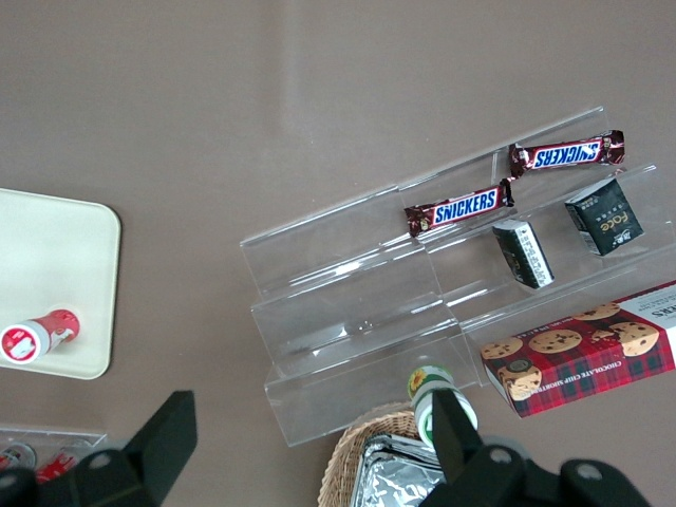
camera depth of pixel (286, 225) (mm) ... 581
pixel (579, 380)–pixel (471, 300) distance (mm) ... 221
pixel (157, 317) z-depth (mm) ... 604
depth at pixel (579, 380) (mm) ... 378
depth to pixel (471, 300) (mm) ... 591
distance pixel (286, 225) to pixel (293, 35) (mm) ... 250
